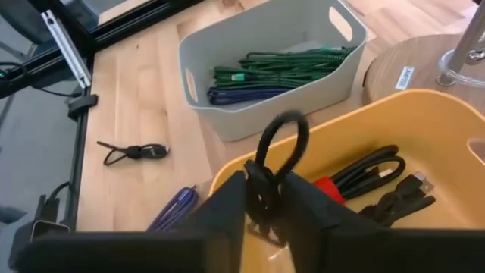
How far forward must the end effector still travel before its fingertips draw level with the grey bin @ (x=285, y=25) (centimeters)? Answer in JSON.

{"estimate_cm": 27.4}

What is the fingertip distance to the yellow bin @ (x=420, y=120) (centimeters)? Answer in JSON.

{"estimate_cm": 17.0}

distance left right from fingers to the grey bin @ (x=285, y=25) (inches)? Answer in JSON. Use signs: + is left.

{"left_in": -2.0}

